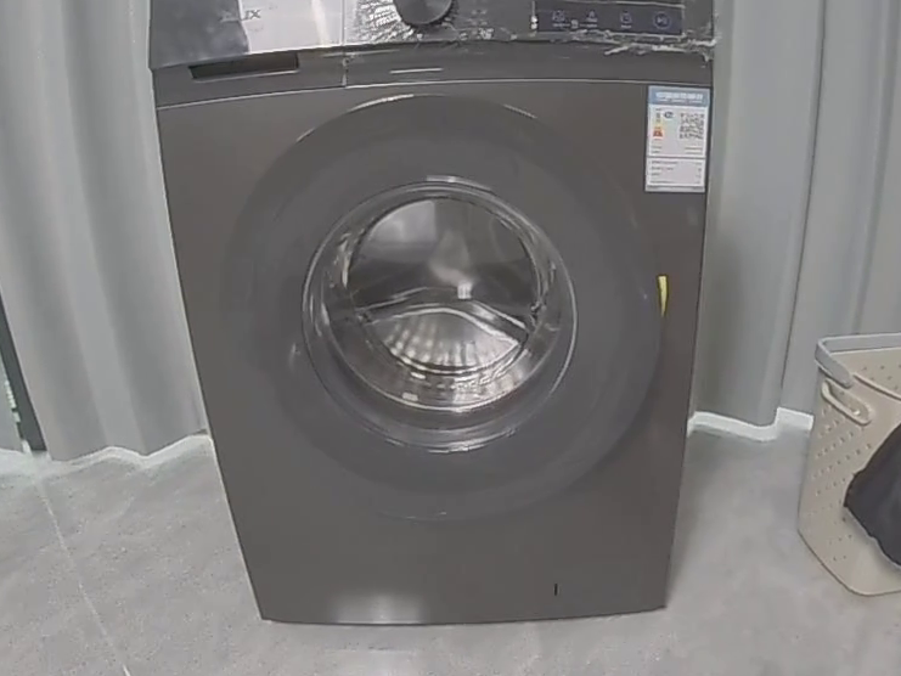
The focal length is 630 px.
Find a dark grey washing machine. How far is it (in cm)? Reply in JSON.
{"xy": [431, 172], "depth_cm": 60.6}
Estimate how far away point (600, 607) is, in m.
0.870
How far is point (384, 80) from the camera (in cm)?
58.3
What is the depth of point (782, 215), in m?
1.222
